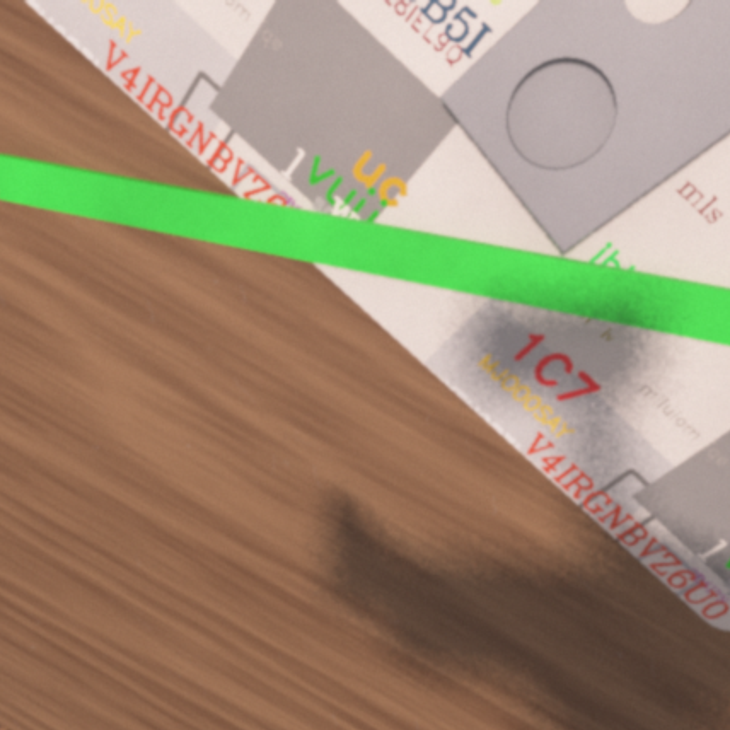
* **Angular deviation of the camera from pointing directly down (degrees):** 28
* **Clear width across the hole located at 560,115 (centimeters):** 3
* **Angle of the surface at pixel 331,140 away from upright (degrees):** 90
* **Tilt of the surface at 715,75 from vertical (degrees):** 90
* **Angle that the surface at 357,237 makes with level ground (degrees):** 0
